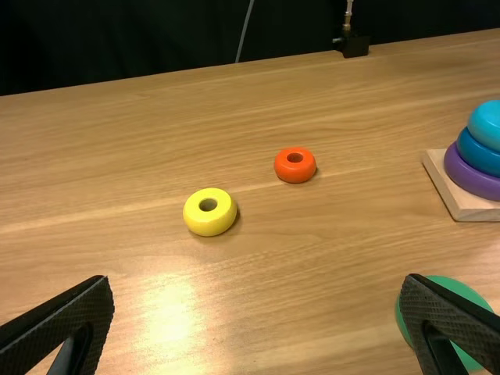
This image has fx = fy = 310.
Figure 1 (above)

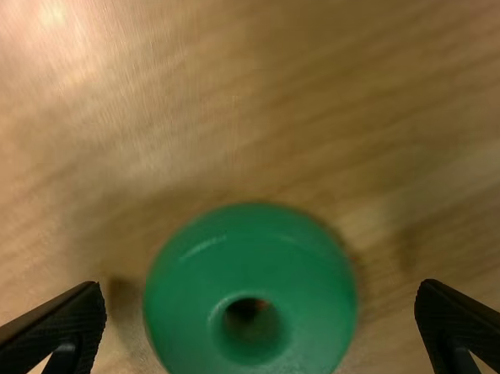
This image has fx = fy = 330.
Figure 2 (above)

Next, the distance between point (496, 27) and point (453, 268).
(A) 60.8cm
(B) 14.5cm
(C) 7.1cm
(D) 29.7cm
(C)
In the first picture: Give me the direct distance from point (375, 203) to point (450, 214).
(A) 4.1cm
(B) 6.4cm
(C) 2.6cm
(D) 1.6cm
(B)
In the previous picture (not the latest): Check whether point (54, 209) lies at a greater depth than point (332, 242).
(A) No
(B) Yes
(B)
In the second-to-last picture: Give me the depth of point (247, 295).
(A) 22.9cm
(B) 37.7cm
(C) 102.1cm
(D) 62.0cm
(A)
